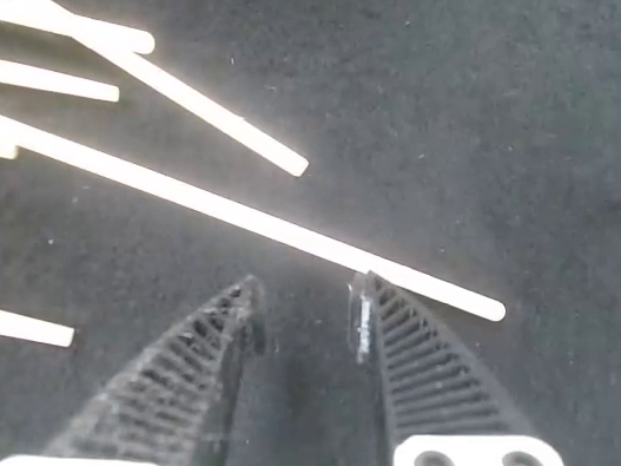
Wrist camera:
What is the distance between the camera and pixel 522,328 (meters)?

0.159

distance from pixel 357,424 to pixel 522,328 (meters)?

0.056

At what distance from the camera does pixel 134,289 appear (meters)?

0.143

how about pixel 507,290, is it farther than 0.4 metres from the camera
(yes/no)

No

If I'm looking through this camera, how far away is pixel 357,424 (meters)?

0.146

